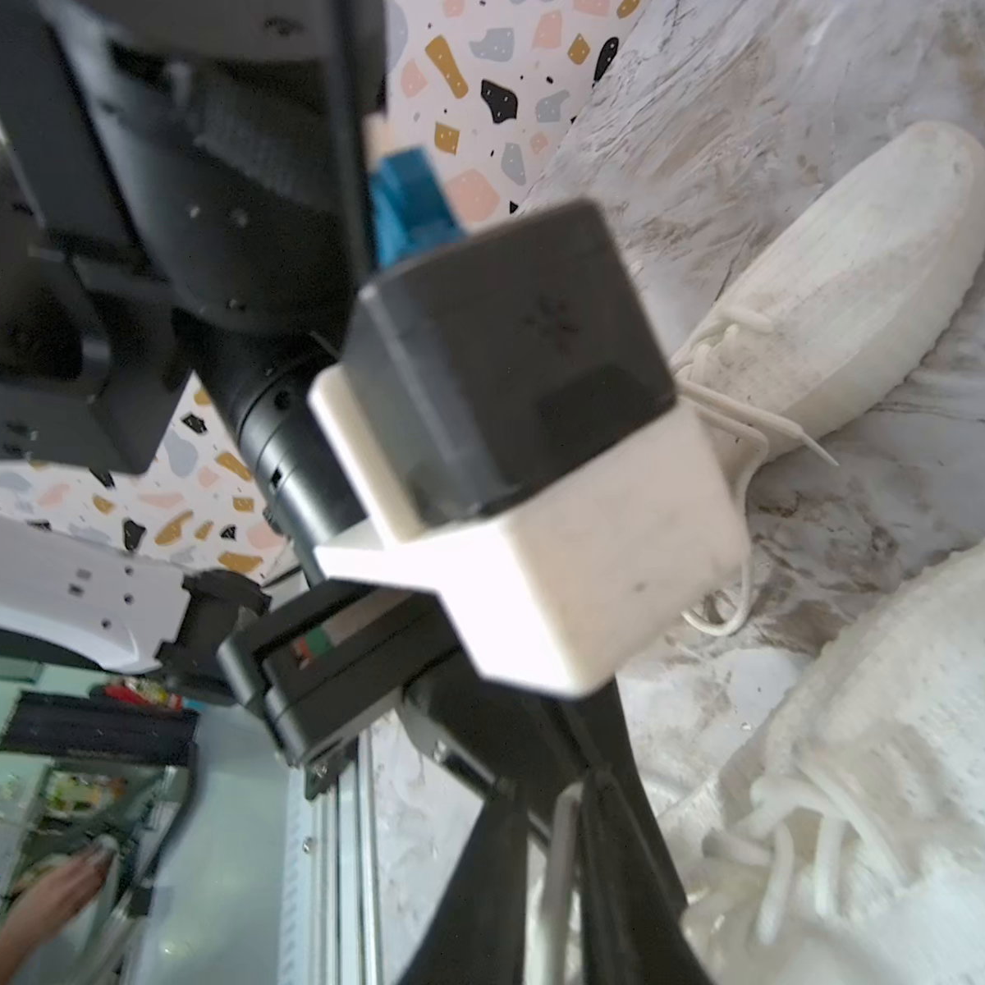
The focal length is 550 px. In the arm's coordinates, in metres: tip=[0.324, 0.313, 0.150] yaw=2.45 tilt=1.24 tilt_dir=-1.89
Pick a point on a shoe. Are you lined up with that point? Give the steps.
Shoe: at (836, 309)
Where the gripper would land if lowered straight down: (784, 838)
Error right in the image ~ 0.053 m
Error up in the image ~ 0.153 m
Image right, in the arm's axes = (cos(yaw), sin(yaw)) = (cos(2.45), sin(2.45)) = (-0.770, 0.638)
Image up, in the arm's axes = (-sin(yaw), cos(yaw)) = (-0.638, -0.770)
Move = error right * image right + error up * image up = 0.053 * (-0.770, 0.638) + 0.153 * (-0.638, -0.770) = (-0.138, -0.084) m
Target = tip + move = (0.324, 0.313) + (-0.138, -0.084) = (0.186, 0.229) m
Length of the move = sqrt((-0.138)**2 + (-0.084)**2) = 0.162 m
Lined up (within 0.02 m)? 0.162 >= 0.02, so no
